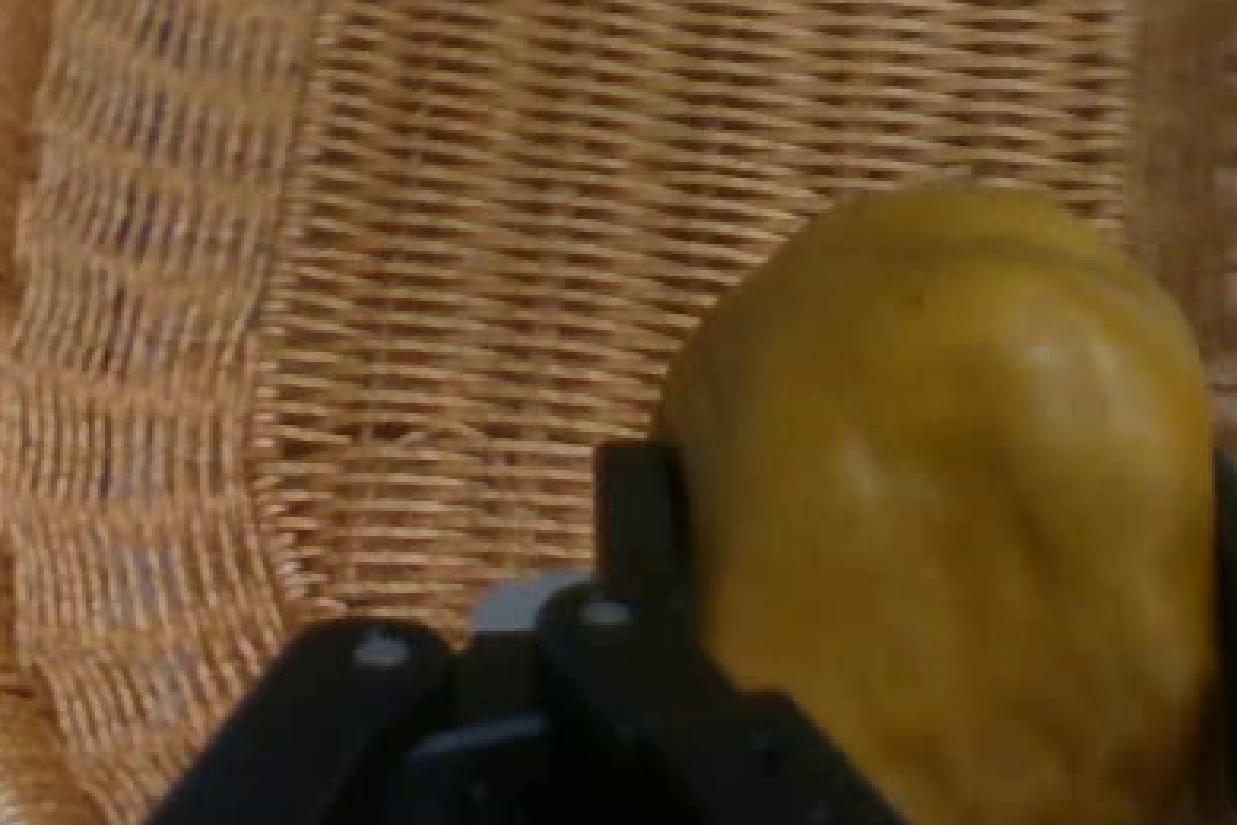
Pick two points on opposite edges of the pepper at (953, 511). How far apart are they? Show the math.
Actual span ≈ 4.1 cm
Opposite edges: (694, 515), (1214, 507)
Span in the image = √((1214 - 694)² + (515 - 507)²) = 520 px
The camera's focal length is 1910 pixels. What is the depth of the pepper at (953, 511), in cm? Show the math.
Depth = focal length × actual span / span in the image = 1910 × 4.1 / 520 = 15.1 cm
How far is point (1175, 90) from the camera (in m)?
0.378
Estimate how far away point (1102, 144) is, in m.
0.383
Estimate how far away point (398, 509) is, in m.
0.387
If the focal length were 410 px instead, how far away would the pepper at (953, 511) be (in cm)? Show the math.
Depth = focal length × actual span / span in the image = 410 × 4.1 / 520 = 3.2 cm
